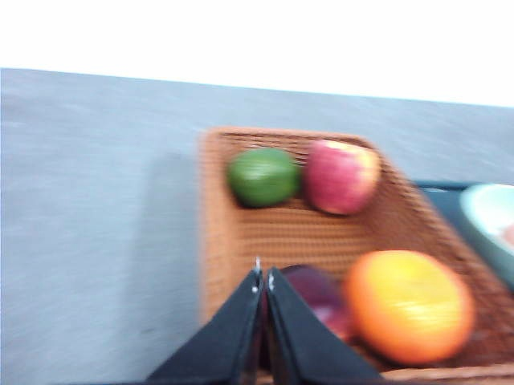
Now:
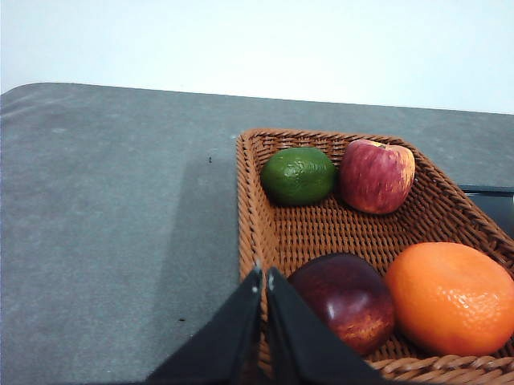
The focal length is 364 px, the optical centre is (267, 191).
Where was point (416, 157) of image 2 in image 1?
[379, 158]
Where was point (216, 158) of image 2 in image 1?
[180, 154]
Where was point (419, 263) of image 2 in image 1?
[376, 273]
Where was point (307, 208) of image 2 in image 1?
[273, 209]
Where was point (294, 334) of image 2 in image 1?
on the gripper
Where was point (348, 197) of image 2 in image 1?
[313, 198]
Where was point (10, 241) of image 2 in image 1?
out of view
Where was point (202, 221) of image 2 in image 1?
[168, 224]
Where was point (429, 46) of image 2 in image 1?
[395, 37]
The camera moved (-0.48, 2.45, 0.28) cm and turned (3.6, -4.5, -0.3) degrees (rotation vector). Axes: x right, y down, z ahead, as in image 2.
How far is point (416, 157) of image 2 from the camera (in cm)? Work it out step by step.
Match in image 1: (379, 158)
Lens distortion: small
Corrected for the turn = (379, 158) rotated by (-3.6, 4.5, 0.3) degrees = (411, 181)
Shift in y = 181 − 157 = 24 px
Pixels from centre = 181 − 191 = -10 px
Depth = (focal length × move down − pixels from centre × move ahead) ÷ shift = (364 × 2.45 − (-10) × 0.28) ÷ 24 = (891.8 − (-2.8)) ÷ 24 = 894.6 ÷ 24 = 37.3 cm
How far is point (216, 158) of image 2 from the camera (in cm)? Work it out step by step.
Match in image 1: (180, 154)
Lens distortion: small
Corrected for the turn = (180, 154) rotated by (-3.6, 4.5, 0.3) degrees = (210, 177)
Shift in y = 177 − 158 = 19 px
Pixels from centre = 177 − 191 = -14 px
Depth = (focal length × move down − pixels from centre × move ahead) ÷ shift = (364 × 2.45 − (-14) × 0.28) ÷ 19 = (891.8 − (-3.92)) ÷ 19 = 895.72 ÷ 19 = 47.1 cm
